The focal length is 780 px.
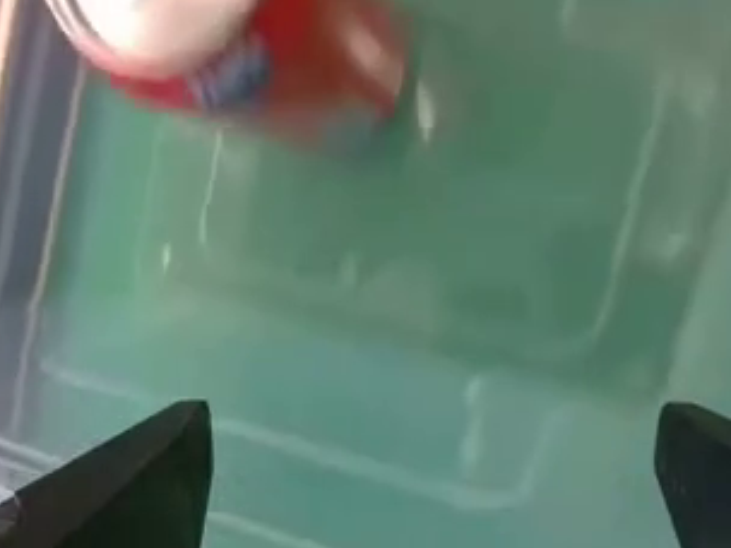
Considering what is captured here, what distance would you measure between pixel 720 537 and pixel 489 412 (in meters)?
0.18

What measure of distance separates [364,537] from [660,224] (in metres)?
0.15

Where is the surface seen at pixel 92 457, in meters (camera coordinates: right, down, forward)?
(-0.030, 0.020, 0.084)

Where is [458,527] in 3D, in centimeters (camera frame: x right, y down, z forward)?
(3.3, 9.1, 27.6)

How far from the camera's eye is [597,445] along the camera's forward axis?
26.1cm

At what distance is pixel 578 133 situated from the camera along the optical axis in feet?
0.85

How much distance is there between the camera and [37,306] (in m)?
0.32

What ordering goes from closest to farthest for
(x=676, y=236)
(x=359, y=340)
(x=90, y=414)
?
1. (x=676, y=236)
2. (x=359, y=340)
3. (x=90, y=414)

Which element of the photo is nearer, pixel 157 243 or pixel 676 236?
pixel 676 236

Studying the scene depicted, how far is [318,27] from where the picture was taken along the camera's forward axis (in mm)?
183

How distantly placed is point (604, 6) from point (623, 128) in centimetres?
4.0

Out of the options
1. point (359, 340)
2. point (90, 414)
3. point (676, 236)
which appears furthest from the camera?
point (90, 414)

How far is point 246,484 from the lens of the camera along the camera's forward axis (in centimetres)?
30.0

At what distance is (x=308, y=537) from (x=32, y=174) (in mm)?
180

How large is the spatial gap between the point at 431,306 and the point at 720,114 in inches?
4.41

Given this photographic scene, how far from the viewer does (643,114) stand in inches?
9.92

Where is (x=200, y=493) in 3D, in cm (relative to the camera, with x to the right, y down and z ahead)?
(-2.1, 2.8, 9.9)

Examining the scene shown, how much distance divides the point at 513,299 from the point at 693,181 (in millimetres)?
69

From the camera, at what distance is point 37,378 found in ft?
1.06

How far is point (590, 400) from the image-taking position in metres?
0.26

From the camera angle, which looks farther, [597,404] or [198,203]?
[198,203]

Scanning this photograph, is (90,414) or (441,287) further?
(90,414)

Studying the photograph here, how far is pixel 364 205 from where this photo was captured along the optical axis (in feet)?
0.92
